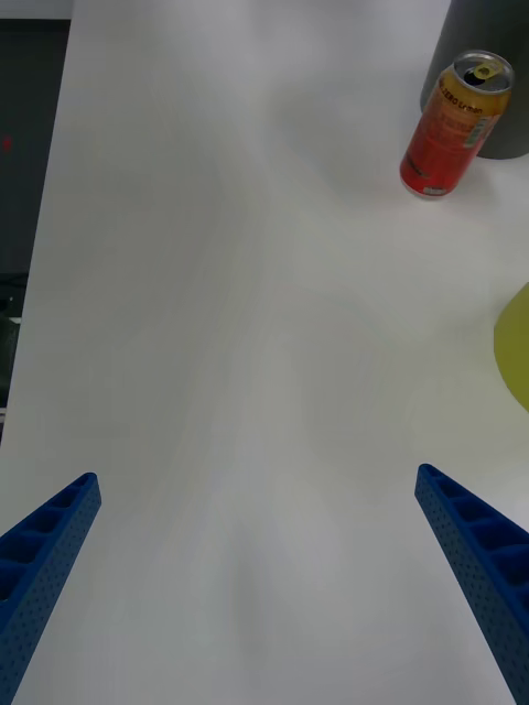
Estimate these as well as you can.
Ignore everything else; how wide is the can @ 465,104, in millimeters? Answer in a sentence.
The width across the can @ 465,104 works out to 62 mm.
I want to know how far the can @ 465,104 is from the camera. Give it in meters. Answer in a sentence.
The can @ 465,104 is at a depth of 0.368 m.
